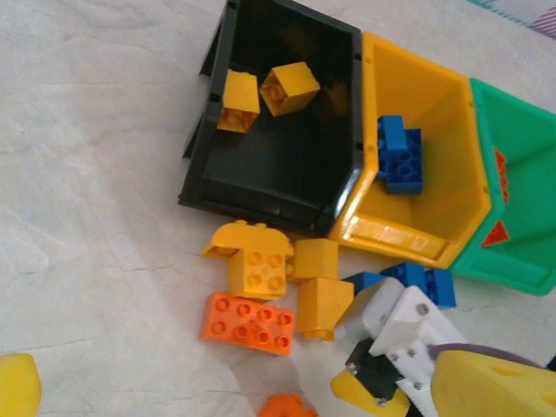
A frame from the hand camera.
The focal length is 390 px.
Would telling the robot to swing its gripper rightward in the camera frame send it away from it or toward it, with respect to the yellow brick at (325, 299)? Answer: toward it
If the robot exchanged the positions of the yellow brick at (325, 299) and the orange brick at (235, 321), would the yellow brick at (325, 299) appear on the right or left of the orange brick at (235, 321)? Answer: left
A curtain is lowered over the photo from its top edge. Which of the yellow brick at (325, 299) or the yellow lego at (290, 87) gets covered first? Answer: the yellow lego
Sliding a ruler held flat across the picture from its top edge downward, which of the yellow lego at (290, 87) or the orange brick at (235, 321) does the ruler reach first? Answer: the yellow lego
